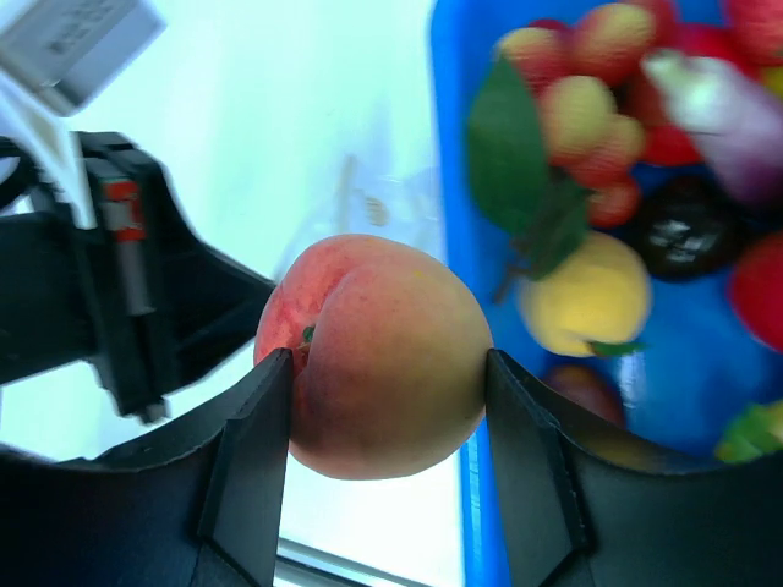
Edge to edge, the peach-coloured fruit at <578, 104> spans 3.3 cm.
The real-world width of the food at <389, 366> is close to 7.1 cm.
